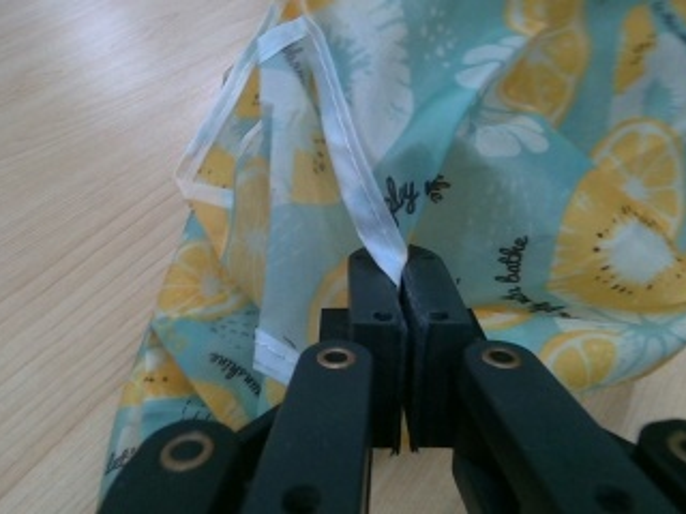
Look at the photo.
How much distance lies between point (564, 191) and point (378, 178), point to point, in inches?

2.3in.

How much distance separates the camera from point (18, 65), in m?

0.323m.

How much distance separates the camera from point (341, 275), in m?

0.114m.

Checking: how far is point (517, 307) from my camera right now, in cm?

11.7cm.

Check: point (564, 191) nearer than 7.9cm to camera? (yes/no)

No.

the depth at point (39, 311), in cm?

19.4cm.

